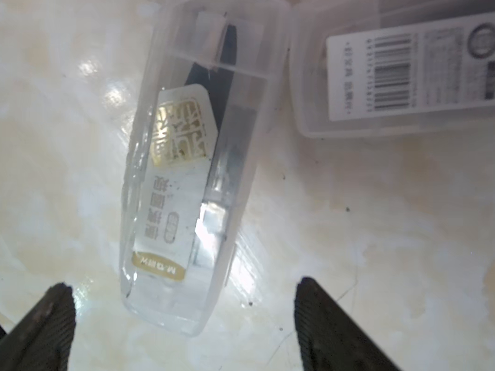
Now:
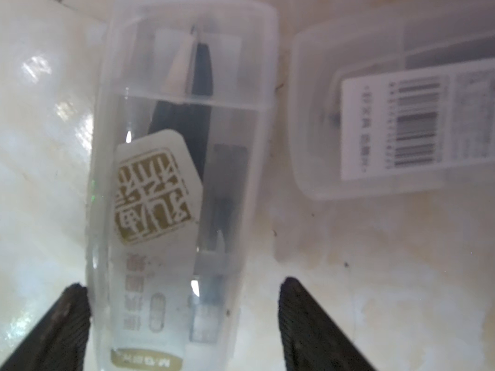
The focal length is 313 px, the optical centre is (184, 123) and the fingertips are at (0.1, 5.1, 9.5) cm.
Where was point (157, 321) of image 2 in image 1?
[170, 234]
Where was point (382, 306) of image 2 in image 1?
[382, 251]
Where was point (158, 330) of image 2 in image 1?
[170, 242]
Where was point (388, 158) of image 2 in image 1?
[369, 102]
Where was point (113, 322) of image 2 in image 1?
[137, 230]
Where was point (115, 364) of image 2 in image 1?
[134, 264]
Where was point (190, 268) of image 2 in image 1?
[200, 195]
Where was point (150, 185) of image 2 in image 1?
[178, 125]
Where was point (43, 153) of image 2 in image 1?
[103, 101]
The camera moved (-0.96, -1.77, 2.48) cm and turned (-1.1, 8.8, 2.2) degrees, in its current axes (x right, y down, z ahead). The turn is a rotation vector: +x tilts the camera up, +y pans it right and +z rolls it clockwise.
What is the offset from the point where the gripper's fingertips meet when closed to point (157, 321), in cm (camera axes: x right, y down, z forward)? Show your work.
Same point in image 1: (170, 234)
Lens distortion: small
With the camera's turn undone = (170, 234) rotated by (1.1, -8.8, -2.2) degrees = (126, 231)
Parallax in y = 231 − 321 = -90 px
Pixels from centre = 231 − 123 = 108 px
Depth = (focal length × move down − pixels from centre × move ahead) / parallax = (313 × (-1.77) − 108 × 2.48) / (-90) = (-554.01 − 267.84) / (-90) = -821.85 / (-90) = 9.1 cm
Right of the camera ≈ -0.8 cm
Down from the camera ≈ 5.4 cm
Offset = (right, down, depth) − fingertips = (-0.8, 5.4, 9.1) − (0.1, 5.1, 9.5) = (-0.9, 0.3, -0.4) cm
Would closing now pinch that exact spot? yes
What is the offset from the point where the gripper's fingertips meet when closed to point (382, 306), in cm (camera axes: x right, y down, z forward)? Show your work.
Same point in image 1: (382, 251)
Lens distortion: small
With the camera's turn undone = (382, 251) rotated by (1.1, -8.8, -2.2) degrees = (323, 228)
Parallax in y = 228 − 306 = -78 px
Pixels from centre = 228 − 123 = 105 px
Depth = (focal length × move down − pixels from centre × move ahead) / parallax = (313 × (-1.77) − 105 × 2.48) / (-78) = (-554.01 − 260.4) / (-78) = -814.41 / (-78) = 10.4 cm
Right of the camera ≈ 6.6 cm
Down from the camera ≈ 5.7 cm
Offset = (right, down, depth) − fingertips = (6.6, 5.7, 10.4) − (0.1, 5.1, 9.5) = (6.5, 0.6, 0.9) cm
Would closing now pinch that exact spot? no
